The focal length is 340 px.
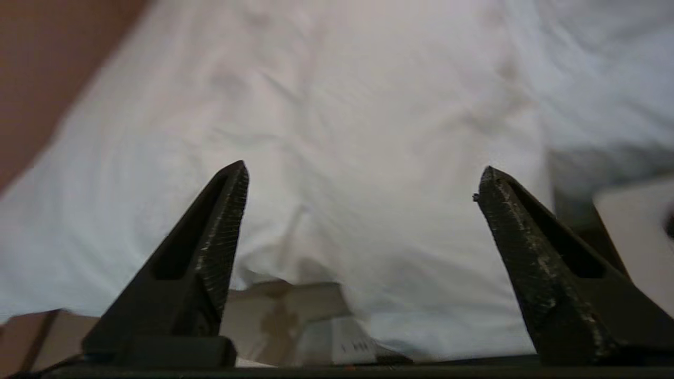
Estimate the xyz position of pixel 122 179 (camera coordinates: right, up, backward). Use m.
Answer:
(-0.507, 0.032, -0.805)

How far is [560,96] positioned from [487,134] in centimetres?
10.3

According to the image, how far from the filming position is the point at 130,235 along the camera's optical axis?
0.730 metres

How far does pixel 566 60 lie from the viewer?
0.454 metres

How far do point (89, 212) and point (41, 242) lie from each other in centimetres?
19.2

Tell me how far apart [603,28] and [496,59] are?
0.450 feet

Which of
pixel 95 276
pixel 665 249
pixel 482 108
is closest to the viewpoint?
pixel 665 249

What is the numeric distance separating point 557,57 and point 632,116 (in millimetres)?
121

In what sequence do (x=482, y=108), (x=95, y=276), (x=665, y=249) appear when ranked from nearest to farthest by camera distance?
1. (x=665, y=249)
2. (x=482, y=108)
3. (x=95, y=276)

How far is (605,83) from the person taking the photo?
430 mm

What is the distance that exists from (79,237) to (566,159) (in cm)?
97.5

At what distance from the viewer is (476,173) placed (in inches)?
18.74

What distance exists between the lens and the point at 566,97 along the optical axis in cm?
44.8

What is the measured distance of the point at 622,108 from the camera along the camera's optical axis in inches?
16.51

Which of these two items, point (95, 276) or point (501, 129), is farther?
point (95, 276)

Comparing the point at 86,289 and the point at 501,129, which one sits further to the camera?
the point at 86,289

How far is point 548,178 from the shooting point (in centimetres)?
46.5

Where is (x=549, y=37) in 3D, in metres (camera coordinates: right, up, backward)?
(0.305, 0.222, -0.475)

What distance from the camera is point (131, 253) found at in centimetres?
72.0

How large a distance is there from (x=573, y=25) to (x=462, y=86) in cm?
15.8

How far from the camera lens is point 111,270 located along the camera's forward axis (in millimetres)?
743

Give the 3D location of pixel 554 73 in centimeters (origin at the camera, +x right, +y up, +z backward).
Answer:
(30.3, 16.4, -46.2)
